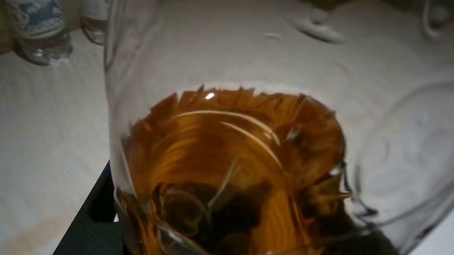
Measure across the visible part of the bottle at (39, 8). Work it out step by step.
Actual size ≈ 6.3 cm
Edges: (10, 21), (58, 1)
Size in the image = sqrt((58 - 10)^2 + (21 - 1)^2) = 52 px
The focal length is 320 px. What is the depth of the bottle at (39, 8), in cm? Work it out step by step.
Distance from the camera = focal length * actual size / size in the image = 320 * 6.3 / 52 = 38.8 cm
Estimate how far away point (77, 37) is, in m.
0.469
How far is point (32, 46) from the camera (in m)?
0.406
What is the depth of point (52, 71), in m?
0.419
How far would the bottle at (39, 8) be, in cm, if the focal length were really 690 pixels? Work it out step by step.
Distance from the camera = focal length * actual size / size in the image = 690 * 6.3 / 52 = 83.6 cm
